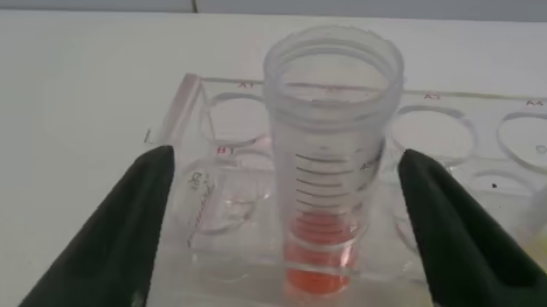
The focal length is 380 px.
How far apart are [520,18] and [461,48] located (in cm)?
6.0

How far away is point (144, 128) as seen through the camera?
0.24 metres

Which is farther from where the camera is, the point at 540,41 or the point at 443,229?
the point at 540,41

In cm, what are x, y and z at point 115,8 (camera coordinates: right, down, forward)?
(-14.5, -13.2, 34.7)

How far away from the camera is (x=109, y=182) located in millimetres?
214

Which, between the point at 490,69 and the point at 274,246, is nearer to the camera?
the point at 274,246

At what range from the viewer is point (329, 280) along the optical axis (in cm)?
15.9

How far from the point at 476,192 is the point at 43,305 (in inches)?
8.00

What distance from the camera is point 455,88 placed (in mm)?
259

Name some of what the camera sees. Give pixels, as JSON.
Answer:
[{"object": "clear rack", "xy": [221, 274]}]

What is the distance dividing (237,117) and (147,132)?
0.191ft

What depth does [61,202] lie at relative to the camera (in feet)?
0.68

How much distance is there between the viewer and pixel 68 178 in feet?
0.71

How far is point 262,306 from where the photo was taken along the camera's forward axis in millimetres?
165

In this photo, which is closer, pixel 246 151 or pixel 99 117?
pixel 246 151

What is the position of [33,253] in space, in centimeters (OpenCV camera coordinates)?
(-12.4, 5.2, 18.5)

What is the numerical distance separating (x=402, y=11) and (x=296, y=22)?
8.4 cm

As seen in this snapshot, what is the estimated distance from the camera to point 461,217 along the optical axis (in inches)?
3.62
